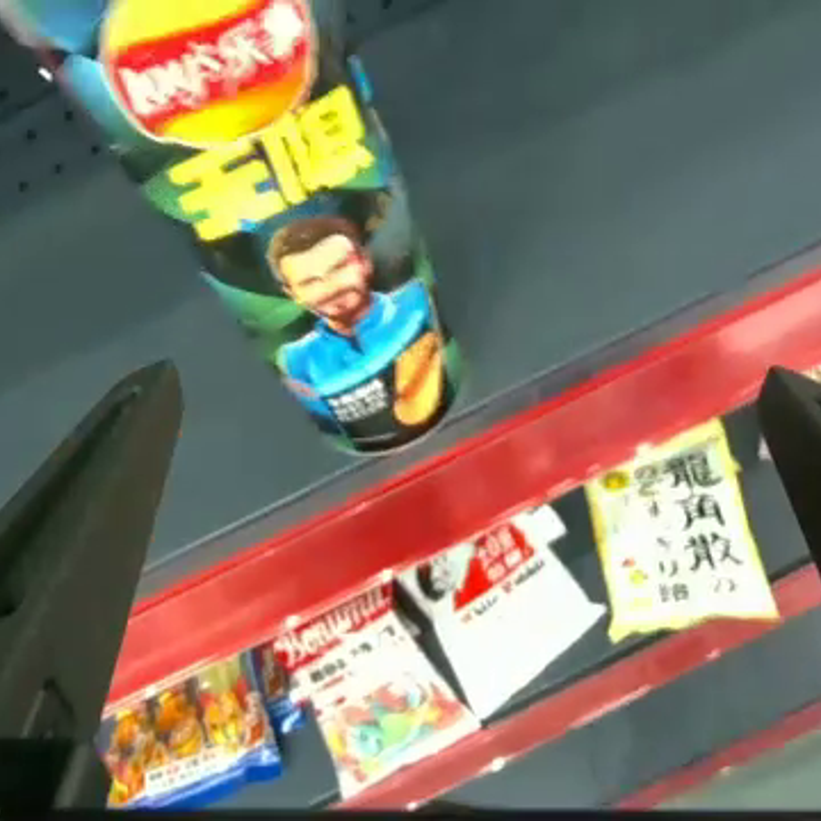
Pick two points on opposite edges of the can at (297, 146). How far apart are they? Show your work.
Physical span ≈ 5.9 cm
Edges: (188, 231), (369, 92)
Apparent span = √((369 - 188)² + (231 - 92)²) = 228 px
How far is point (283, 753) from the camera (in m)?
0.642
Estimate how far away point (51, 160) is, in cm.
44.6
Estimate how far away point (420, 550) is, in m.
0.296
